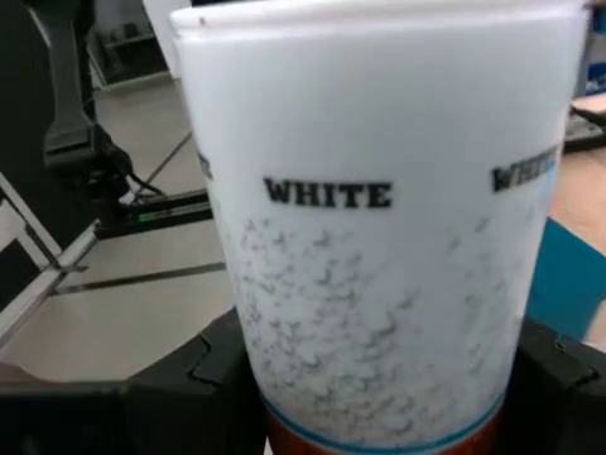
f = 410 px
nearer item, the surface at (x=4, y=105) vs the surface at (x=184, y=435): the surface at (x=184, y=435)
depth order the surface at (x=17, y=205) vs the surface at (x=578, y=309) - farther: the surface at (x=17, y=205)
the surface at (x=594, y=236) camera range: 37.3 centimetres
camera proximity the surface at (x=35, y=95) vs the surface at (x=258, y=258): the surface at (x=258, y=258)
the surface at (x=184, y=435) distance from the surface at (x=17, y=205): 262.9 centimetres
